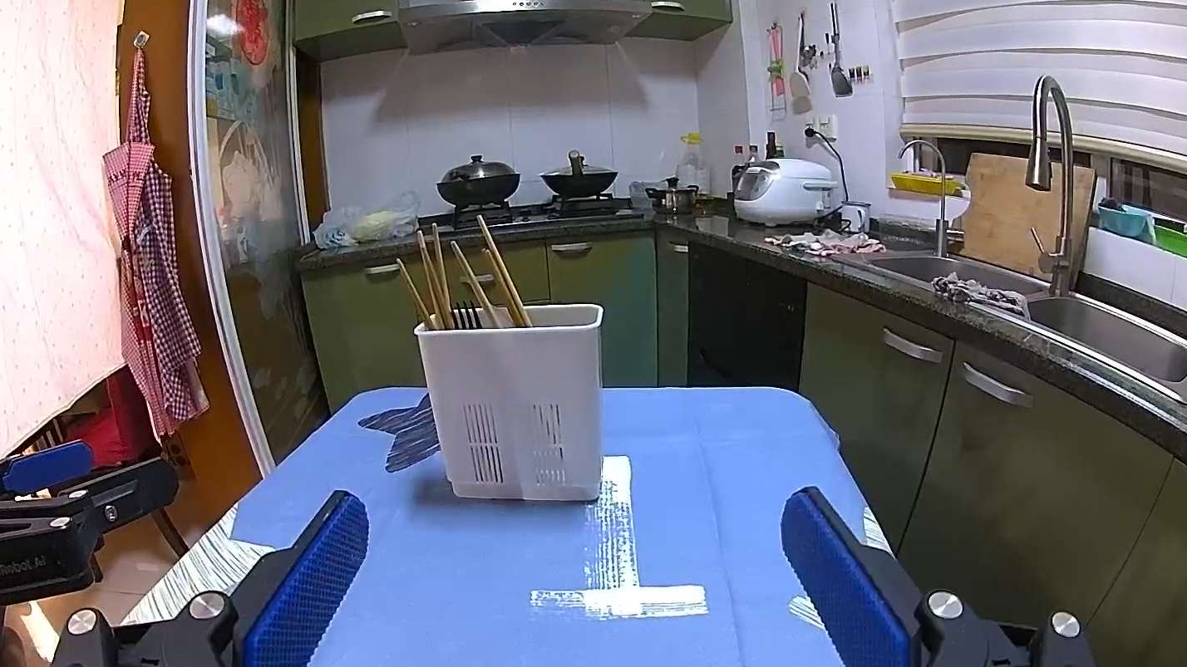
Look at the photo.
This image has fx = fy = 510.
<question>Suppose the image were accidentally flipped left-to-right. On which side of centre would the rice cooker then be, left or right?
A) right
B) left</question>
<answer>B</answer>
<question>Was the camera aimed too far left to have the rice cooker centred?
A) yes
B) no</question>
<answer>A</answer>
